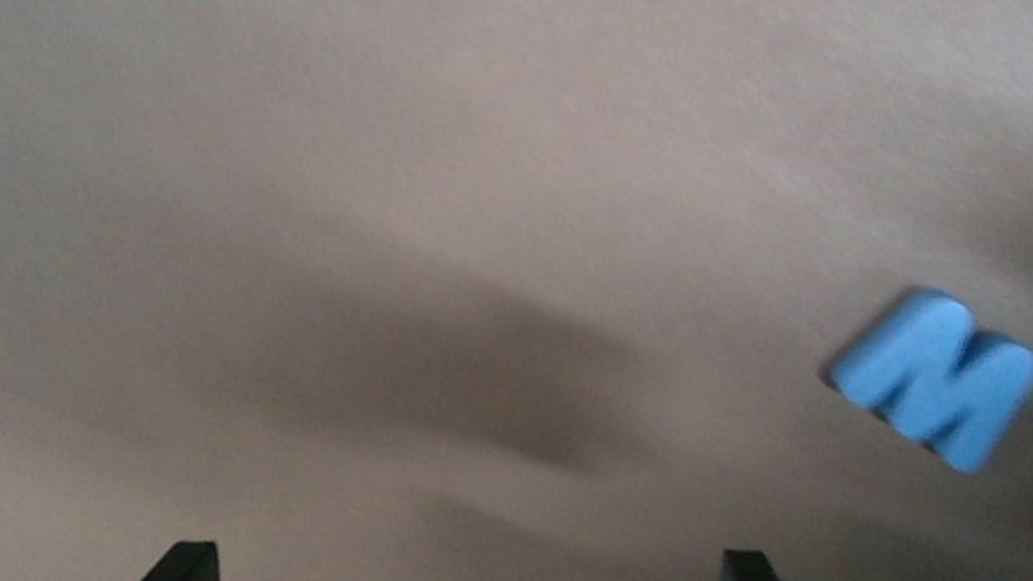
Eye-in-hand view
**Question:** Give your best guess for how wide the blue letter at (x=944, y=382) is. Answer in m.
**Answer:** 0.037 m

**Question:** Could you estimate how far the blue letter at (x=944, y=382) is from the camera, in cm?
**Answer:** 18.8 cm

